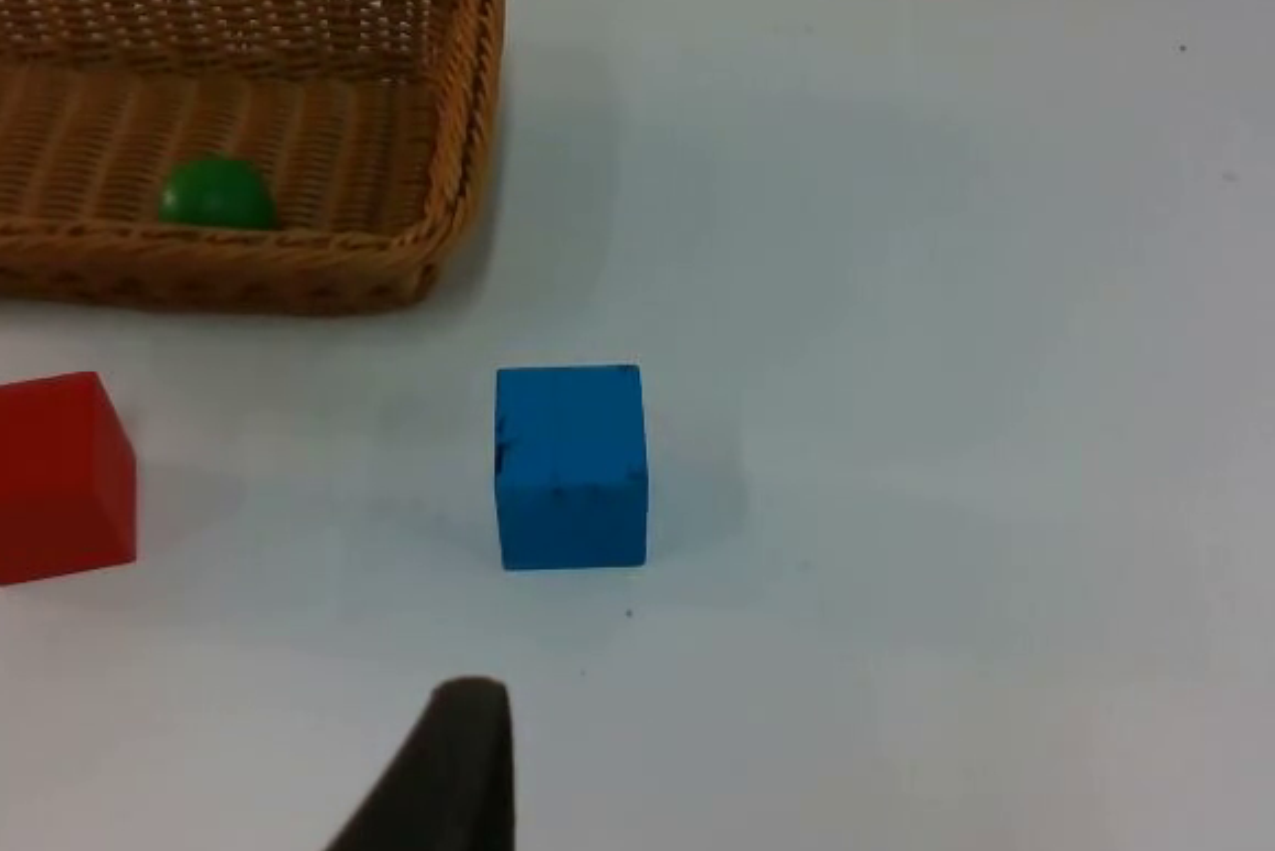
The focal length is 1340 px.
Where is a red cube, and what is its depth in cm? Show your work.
Position in the image: (42, 473)
Edge pixels: (22, 381), (53, 576)
Span in pixels = √((53 − 22)² + (576 − 381)²) = 197 px
Actual span ≈ 6.7 cm
Depth = focal length × actual span / span in pixels = 1340 × 6.7 / 197 = 45.6 cm
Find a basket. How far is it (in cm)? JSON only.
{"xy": [458, 133], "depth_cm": 51.4}
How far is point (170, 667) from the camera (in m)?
0.440
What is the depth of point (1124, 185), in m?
0.581
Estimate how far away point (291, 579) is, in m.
0.461
